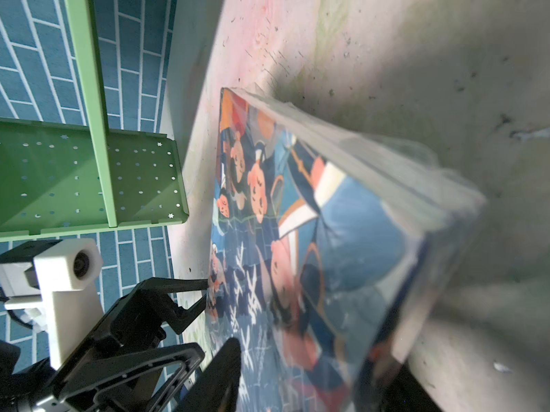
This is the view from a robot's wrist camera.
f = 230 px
closer one? the cartoon-face book at pixel (304,250) / the light green shelf at pixel (72,179)
1: the cartoon-face book 2: the light green shelf
Answer:
1
Please determine how far apart the cartoon-face book at pixel (304,250) and the light green shelf at pixel (72,179) are.
1: 23 cm 2: 76 cm 3: 51 cm 4: 34 cm
Answer:
3
Tell me: point (41,88) or point (473,351), which is nearer the camera?
1: point (41,88) 2: point (473,351)
Answer:
2
